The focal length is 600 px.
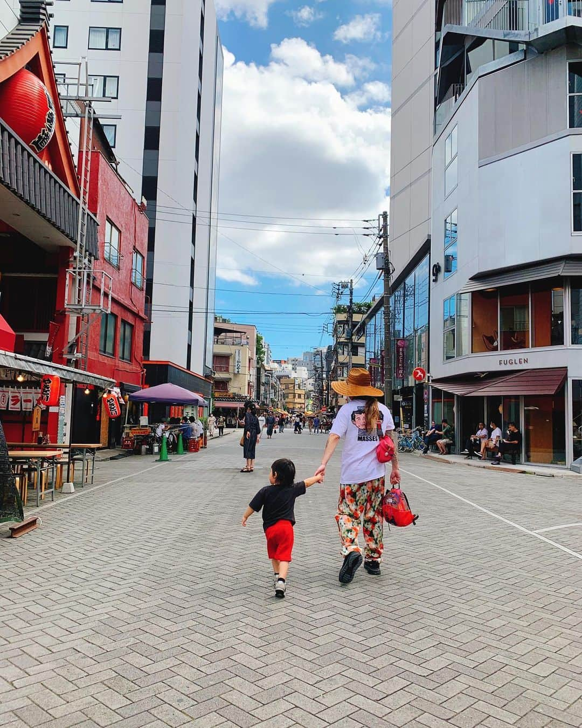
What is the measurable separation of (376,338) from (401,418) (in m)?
12.5

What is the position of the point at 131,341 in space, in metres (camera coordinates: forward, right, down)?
(27.67, -7.40, -1.04)

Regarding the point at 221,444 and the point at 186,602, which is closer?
the point at 186,602

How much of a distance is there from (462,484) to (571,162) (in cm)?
1240

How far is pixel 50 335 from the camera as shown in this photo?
61.9 feet

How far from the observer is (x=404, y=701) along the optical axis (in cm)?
336

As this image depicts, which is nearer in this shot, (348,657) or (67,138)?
(348,657)

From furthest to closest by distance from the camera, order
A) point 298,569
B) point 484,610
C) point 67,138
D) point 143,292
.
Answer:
point 143,292 > point 67,138 > point 298,569 > point 484,610

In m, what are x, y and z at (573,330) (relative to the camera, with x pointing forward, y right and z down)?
(20.17, 9.55, -1.14)

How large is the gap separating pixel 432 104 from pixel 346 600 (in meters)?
38.3

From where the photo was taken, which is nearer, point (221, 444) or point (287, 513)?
point (287, 513)

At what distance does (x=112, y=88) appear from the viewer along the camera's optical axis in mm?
45781

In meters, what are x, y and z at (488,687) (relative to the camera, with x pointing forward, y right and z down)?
(3.56, 1.18, 1.93)

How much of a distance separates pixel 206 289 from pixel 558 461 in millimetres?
38712

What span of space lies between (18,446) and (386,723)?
444 inches

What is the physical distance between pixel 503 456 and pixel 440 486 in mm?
8914

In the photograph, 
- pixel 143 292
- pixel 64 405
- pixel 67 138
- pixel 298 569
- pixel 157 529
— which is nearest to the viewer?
pixel 298 569

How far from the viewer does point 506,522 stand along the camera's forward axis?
934 centimetres

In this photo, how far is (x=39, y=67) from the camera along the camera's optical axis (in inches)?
626

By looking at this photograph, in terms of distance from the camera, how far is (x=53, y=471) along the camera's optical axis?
11773mm

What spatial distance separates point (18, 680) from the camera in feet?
11.6

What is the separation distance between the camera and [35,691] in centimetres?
340

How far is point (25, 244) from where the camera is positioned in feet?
66.6
